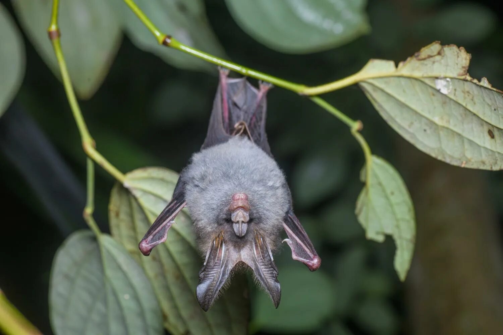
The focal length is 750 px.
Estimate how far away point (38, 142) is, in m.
0.363
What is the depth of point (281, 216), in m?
0.290
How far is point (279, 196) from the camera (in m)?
0.294
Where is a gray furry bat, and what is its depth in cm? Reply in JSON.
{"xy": [236, 196], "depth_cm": 27.4}
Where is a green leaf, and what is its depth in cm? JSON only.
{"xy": [388, 210], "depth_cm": 30.1}
